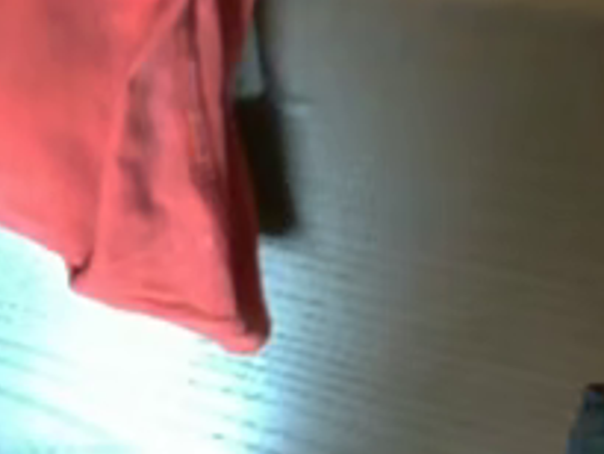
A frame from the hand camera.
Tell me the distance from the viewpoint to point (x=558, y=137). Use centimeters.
30.1
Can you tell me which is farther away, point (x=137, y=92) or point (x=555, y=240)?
point (x=555, y=240)
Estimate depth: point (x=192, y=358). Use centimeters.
34.2
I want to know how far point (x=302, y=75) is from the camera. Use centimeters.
29.8
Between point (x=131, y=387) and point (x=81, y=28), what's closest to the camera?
point (x=81, y=28)
